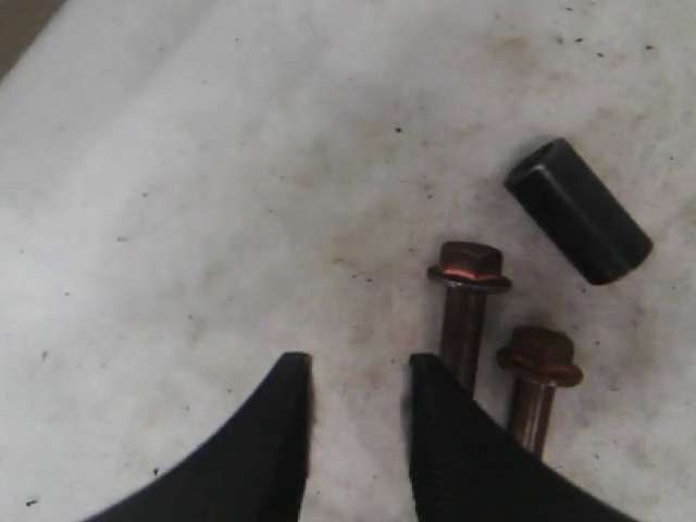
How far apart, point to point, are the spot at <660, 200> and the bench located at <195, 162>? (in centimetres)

Approx. 12.1 centimetres.

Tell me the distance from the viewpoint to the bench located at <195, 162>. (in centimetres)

Approx. 14.2 centimetres.

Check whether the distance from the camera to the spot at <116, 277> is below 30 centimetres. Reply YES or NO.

YES.

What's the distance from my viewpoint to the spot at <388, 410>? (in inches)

Approx. 5.8 inches.

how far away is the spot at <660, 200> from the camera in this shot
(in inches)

Approx. 5.5 inches.

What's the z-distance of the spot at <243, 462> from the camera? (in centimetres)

Approx. 7.3 centimetres.

